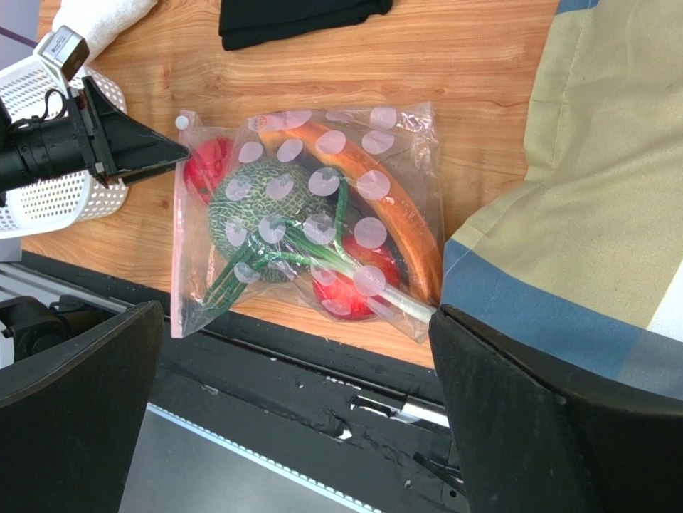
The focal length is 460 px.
L/R offset to the green netted ball located at (261, 193) - left: 0.030 m
